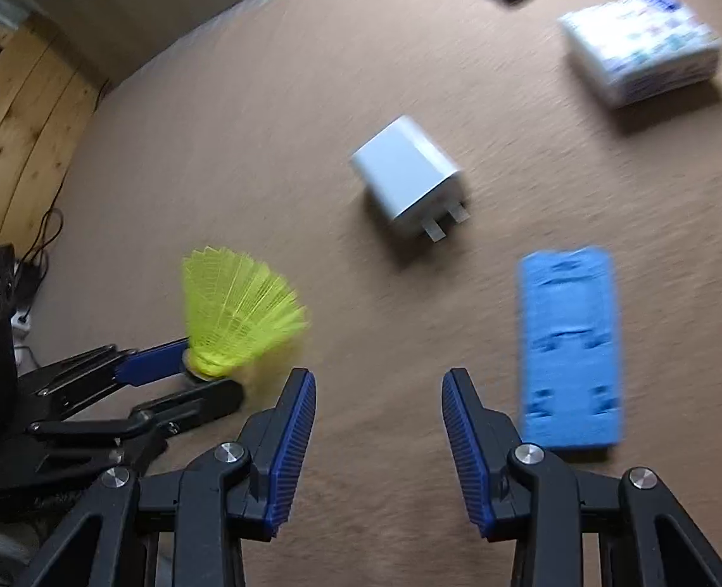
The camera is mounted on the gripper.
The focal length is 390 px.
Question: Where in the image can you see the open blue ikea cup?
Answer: I don't see any open blue ikea cup in this image.

Question: From where this photo was taken, how far away is the shuttlecock? Round it.
Answer: around 18 cm

Question: Can you see a packet?
Answer: yes

